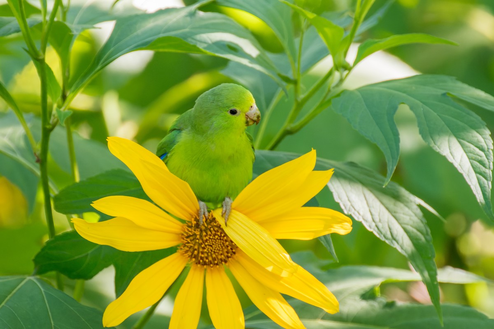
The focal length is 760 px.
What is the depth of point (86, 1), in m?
0.542
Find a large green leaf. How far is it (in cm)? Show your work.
Position in the image: (377, 211)
Edges: (258, 150), (436, 267)
Size in the image = √((436 − 258)² + (267 − 150)²) = 213 px
Physical size ≈ 11.4 cm
Depth = focal length × physical size / size in the image = 760 × 11.4 / 213 = 40.7 cm
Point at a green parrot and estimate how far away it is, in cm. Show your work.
Position in the image: (213, 145)
Edges: (199, 222), (226, 83)
Size in the image = √((226 − 199)² + (222 − 83)²) = 142 px
Physical size ≈ 7.9 cm
Depth = focal length × physical size / size in the image = 760 × 7.9 / 142 = 42.3 cm
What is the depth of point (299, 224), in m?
0.393
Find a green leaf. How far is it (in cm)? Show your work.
Position in the image: (185, 30)
Edges: (103, 45), (254, 39)
Size in the image = √((254 − 103)² + (45 − 39)²) = 151 px
Physical size ≈ 8.7 cm
Depth = focal length × physical size / size in the image = 760 × 8.7 / 151 = 43.8 cm
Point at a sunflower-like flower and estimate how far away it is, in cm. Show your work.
Position in the image: (216, 242)
Edges: (76, 228), (346, 232)
Size in the image = √((346 − 76)² + (232 − 228)²) = 270 px
Physical size ≈ 13.9 cm
Depth = focal length × physical size / size in the image = 760 × 13.9 / 270 = 39.1 cm
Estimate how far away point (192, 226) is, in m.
0.413
